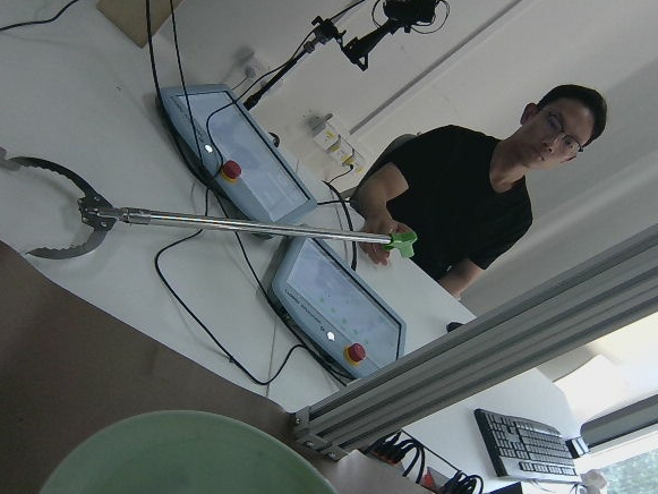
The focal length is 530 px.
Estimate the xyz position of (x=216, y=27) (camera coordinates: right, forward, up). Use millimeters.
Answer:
(-467, 2217, 915)

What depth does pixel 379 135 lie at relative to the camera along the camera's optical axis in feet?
8.36

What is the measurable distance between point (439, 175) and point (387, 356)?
2.298 feet

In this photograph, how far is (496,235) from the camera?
1521 mm

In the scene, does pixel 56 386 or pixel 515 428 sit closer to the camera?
pixel 56 386

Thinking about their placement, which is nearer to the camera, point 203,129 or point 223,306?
point 223,306

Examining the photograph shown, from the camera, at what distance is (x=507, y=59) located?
2281 mm

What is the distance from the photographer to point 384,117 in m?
2.46

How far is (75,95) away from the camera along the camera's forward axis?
745 mm

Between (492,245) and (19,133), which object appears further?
(492,245)

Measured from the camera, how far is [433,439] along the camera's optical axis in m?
0.96

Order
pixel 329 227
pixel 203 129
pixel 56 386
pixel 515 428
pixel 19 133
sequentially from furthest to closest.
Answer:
pixel 515 428 → pixel 329 227 → pixel 203 129 → pixel 19 133 → pixel 56 386

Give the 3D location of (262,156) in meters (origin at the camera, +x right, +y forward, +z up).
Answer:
(-0.125, 0.992, 0.169)

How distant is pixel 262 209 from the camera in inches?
34.98

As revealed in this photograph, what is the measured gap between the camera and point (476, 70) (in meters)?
2.32

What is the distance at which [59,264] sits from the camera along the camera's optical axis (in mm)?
581

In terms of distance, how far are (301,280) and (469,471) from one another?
0.50 metres

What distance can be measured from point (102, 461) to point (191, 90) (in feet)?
2.62

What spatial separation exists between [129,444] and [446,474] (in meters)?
0.81

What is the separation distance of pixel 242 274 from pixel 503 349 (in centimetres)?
46.5

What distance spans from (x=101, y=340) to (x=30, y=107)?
38.8cm

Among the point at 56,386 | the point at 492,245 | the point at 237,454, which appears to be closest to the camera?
the point at 237,454

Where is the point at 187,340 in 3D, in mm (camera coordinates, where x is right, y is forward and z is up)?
(-177, 662, -117)
